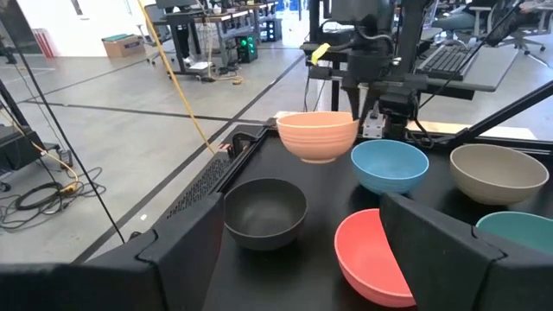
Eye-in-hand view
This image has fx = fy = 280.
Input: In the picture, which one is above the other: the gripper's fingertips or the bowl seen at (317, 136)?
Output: The bowl seen at (317, 136).
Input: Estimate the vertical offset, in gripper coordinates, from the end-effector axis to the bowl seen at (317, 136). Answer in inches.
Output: 2.5in down.
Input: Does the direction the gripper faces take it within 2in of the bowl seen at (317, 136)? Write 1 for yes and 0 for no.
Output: 0
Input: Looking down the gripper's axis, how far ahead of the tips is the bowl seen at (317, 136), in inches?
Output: About 13.0in.
